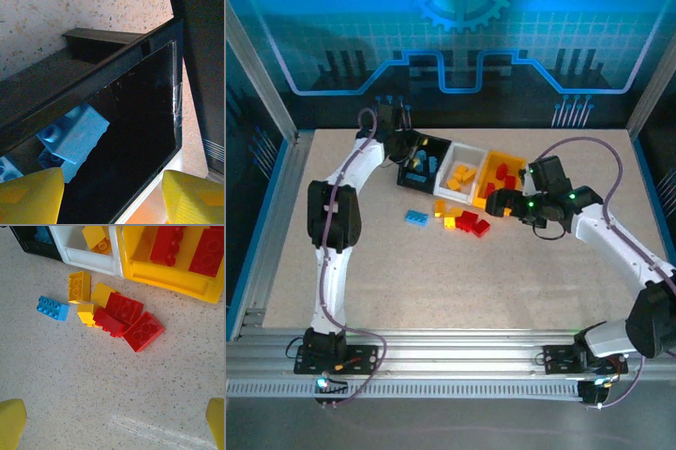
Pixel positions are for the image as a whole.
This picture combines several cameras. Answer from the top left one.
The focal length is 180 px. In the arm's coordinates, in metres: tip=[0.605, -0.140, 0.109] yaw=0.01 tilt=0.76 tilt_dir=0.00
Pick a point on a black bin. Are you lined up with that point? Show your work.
Black bin: pixel (101, 70)
Spot straight below the gripper: (39, 116)
Gap right in the picture ≈ 0.004 m
Gap up in the picture ≈ 0.053 m
Picture right, in the arm's axes = (cos(yaw), sin(yaw)) = (cos(0.01), sin(0.01)) = (1.000, 0.010)
Picture up, in the arm's axes = (-sin(yaw), cos(yaw)) = (-0.010, 1.000)
Move = gap right × picture right + gap up × picture up = 0.004 × (1.000, 0.010) + 0.053 × (-0.010, 1.000) = (0.003, 0.053) m
Goal = tip + move = (0.605, -0.140) + (0.003, 0.053) = (0.608, -0.087) m
Distance to move = √(0.003² + 0.053²) = 0.053 m
Lined up (within 0.02 m)? 0.053 ≥ 0.02, so no
